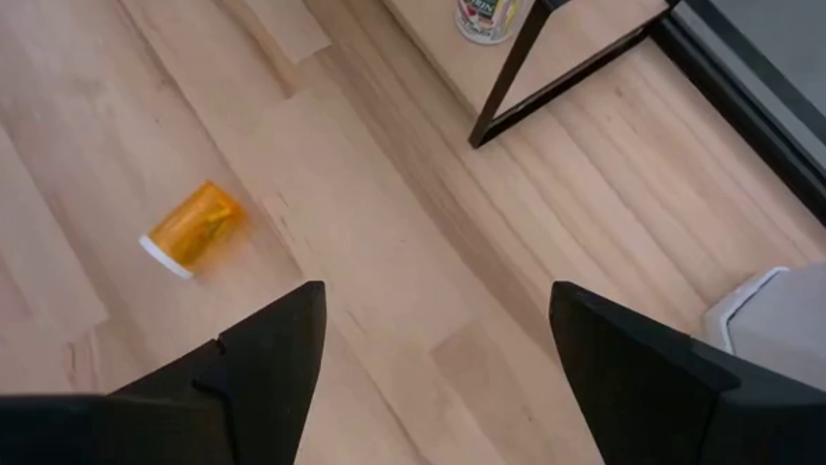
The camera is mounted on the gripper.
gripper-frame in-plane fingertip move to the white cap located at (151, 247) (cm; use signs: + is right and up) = [-18.6, -7.3]
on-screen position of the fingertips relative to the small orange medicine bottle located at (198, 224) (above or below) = below
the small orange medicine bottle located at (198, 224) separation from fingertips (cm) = 27.6
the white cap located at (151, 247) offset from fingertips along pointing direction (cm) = 19.4
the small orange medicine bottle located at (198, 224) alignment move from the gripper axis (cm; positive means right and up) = [-16.0, -6.4]
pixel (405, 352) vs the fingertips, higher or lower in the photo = lower
